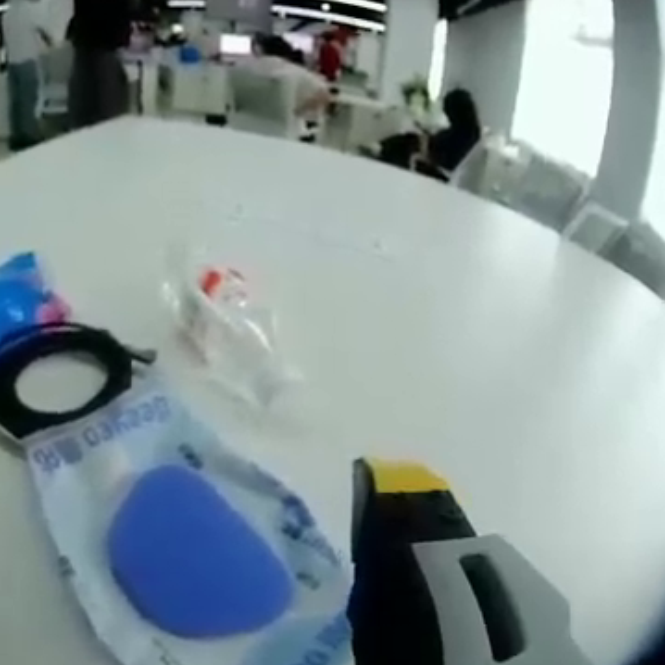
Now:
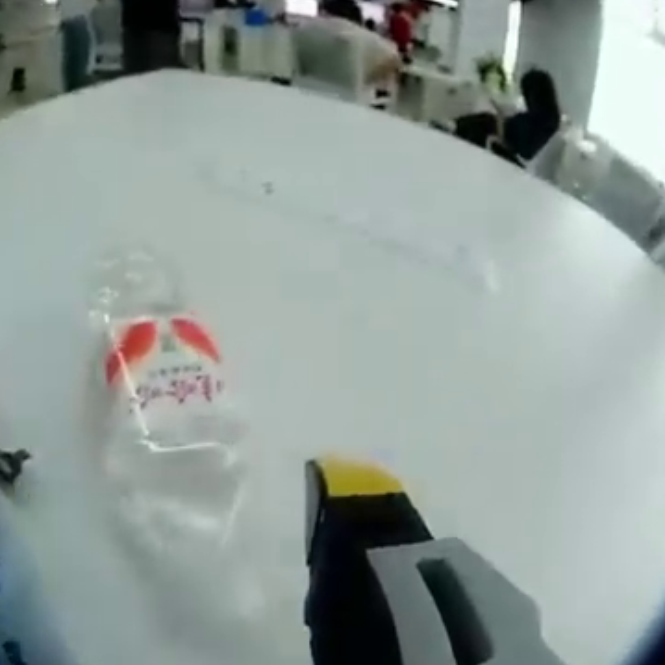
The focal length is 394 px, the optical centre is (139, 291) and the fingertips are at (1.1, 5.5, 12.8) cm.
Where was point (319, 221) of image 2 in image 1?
[281, 233]
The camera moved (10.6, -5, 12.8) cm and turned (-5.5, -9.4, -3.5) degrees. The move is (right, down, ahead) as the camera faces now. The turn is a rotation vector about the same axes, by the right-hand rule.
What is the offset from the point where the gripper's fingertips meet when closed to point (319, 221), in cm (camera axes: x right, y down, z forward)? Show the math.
Same point in image 1: (281, 233)
Lens distortion: too large to triangulate
Depth by eye ≈ 30.7 cm
Right of the camera ≈ 15.3 cm
Down from the camera ≈ -6.0 cm
Offset = (right, down, depth) - fingertips = (15.3, -6.0, 30.7) - (1.1, 5.5, 12.8) = (14.2, -11.5, 17.9) cm
Between the fingers? no
